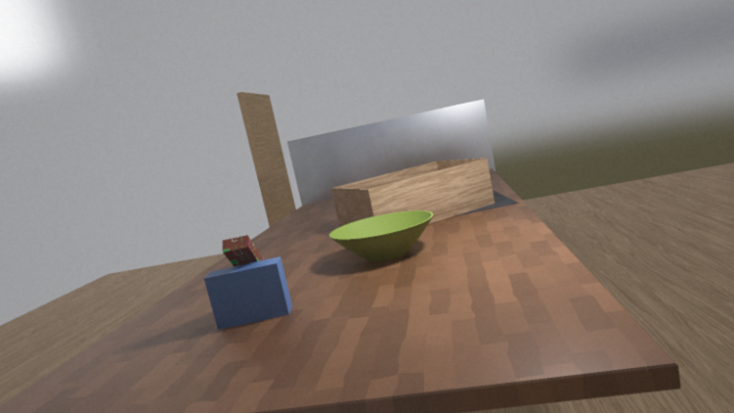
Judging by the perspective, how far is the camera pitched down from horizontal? about 8 deg
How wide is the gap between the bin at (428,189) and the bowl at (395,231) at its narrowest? about 4.5 centimeters
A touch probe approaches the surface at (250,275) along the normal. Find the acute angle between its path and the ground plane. about 0 deg
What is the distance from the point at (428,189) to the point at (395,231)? about 36.4 centimeters
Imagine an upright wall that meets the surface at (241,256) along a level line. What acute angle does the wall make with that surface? about 49 deg
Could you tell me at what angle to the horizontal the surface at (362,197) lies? about 90 deg
